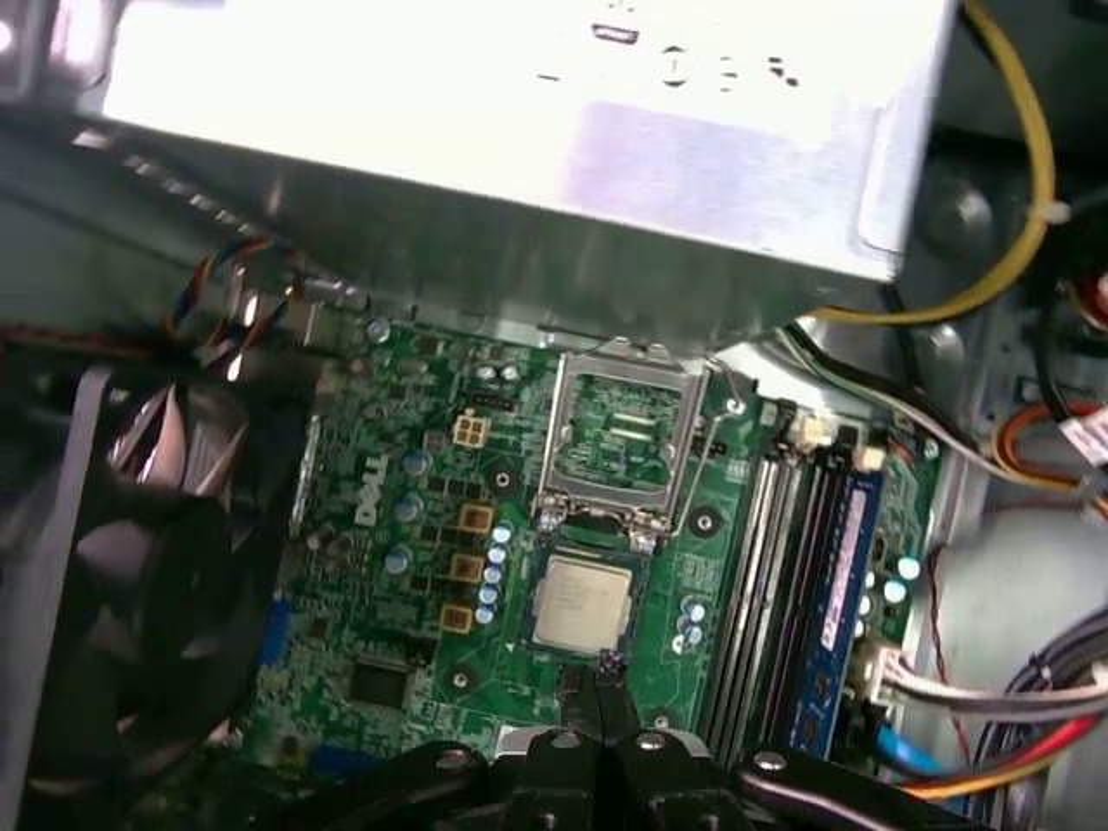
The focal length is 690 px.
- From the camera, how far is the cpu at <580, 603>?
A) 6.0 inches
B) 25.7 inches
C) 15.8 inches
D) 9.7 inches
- D) 9.7 inches
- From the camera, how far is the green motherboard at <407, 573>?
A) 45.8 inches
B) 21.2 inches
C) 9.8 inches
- C) 9.8 inches
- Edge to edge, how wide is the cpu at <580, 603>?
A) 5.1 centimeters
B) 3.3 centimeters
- B) 3.3 centimeters
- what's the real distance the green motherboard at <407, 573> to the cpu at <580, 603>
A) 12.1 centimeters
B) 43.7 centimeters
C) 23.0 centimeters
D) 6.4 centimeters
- D) 6.4 centimeters
